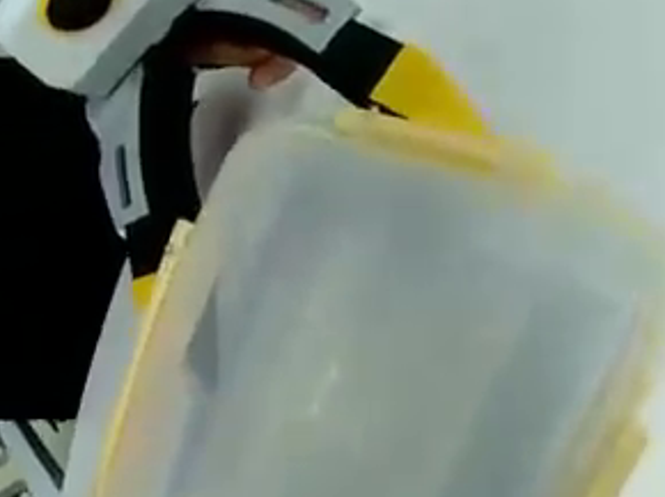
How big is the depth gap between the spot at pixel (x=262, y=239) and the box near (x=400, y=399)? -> 59 mm
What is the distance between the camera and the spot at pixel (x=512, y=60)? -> 212 mm
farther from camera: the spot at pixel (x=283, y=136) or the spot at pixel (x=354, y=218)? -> The spot at pixel (x=354, y=218)
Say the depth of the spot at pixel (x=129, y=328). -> 283 mm
